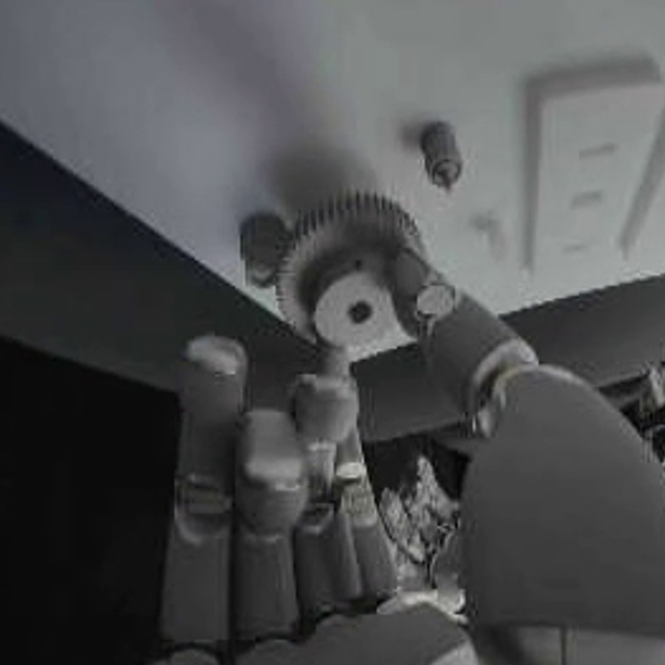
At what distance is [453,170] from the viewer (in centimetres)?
11.4

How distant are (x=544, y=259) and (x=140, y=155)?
211 mm

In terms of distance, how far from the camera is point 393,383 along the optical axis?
15.74 inches

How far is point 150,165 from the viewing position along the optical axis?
0.400 feet

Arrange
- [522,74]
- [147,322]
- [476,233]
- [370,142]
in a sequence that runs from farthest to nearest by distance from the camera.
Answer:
[147,322]
[476,233]
[370,142]
[522,74]

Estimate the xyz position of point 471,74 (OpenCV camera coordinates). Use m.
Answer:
(0.042, -0.071, 0.099)

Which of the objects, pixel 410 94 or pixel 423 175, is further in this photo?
pixel 423 175

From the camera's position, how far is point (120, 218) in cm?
14.5

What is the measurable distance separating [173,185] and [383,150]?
3.30 inches

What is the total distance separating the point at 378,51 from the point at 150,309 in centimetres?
18.6

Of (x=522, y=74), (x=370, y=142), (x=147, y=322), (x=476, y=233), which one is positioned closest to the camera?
(x=522, y=74)

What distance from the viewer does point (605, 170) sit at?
0.117 metres

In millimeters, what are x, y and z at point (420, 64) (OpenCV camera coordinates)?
(25, -70, 98)

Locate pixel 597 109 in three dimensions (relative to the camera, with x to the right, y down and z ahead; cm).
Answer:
(9.1, -7.2, 9.3)

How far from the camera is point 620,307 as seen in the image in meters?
0.243

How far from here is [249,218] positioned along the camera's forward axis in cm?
15.4

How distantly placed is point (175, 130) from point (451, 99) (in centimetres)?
9.5

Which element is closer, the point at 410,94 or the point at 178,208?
the point at 410,94

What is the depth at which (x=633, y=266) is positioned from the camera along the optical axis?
0.181m

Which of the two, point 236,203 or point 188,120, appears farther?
point 236,203

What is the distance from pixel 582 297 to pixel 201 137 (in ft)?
0.897

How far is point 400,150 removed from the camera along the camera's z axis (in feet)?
0.419
